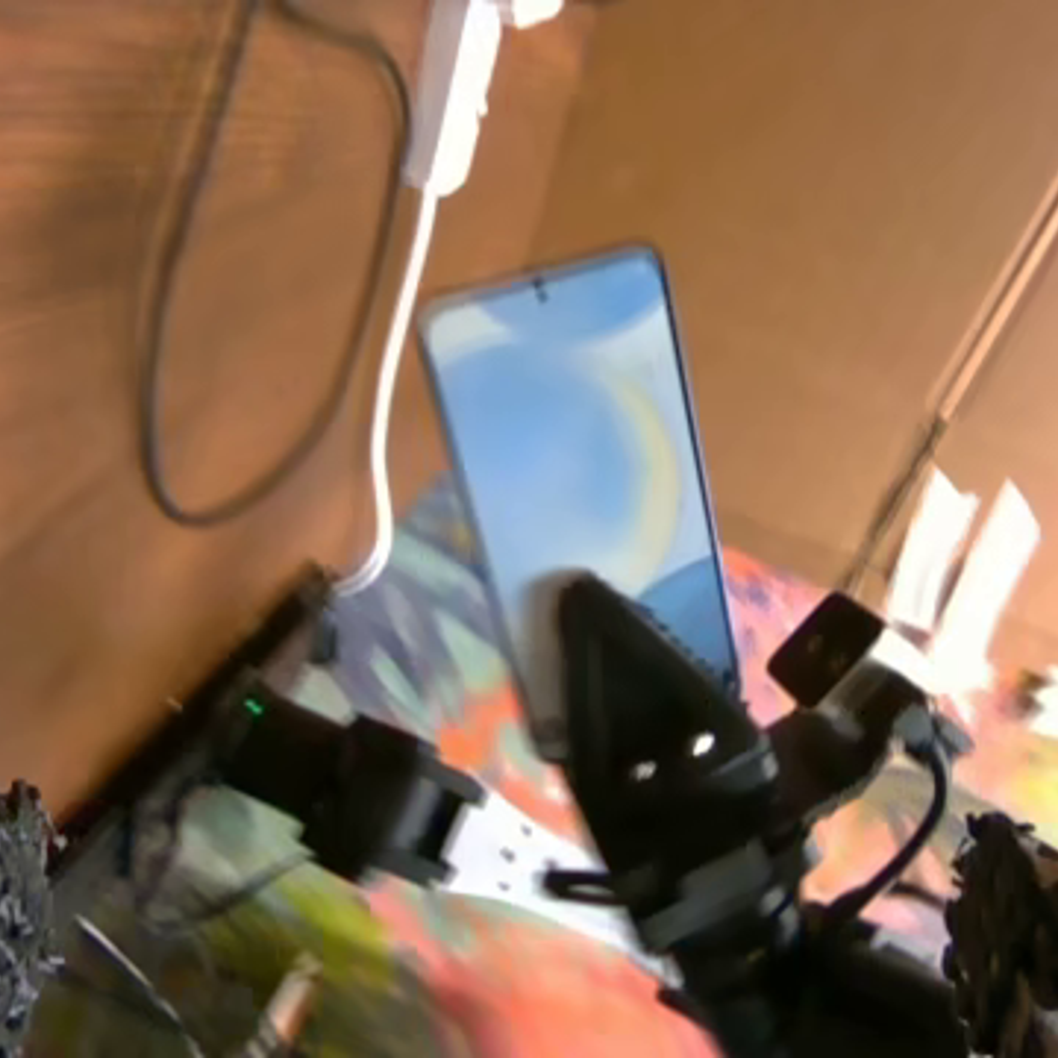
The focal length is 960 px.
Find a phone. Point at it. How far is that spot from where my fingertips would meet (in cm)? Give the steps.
Where the fingertips would meet: pixel (504, 868), depth ≈ 9.5 cm
Phone: pixel (548, 348), depth ≈ 28.9 cm
Ahead = object depth − fingertip depth = 28.9 − 9.5 = 19.4 cm
Right of the fingertips ≈ 1.1 cm
Down from the fingertips ≈ -8.9 cm
Total distance = √(ahead² + right² + down²) = √(19.4² + 1.1² + (-8.9)²) = 21.4 cm
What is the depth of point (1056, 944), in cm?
7.9
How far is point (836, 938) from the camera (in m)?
0.335
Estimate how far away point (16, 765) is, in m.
0.411
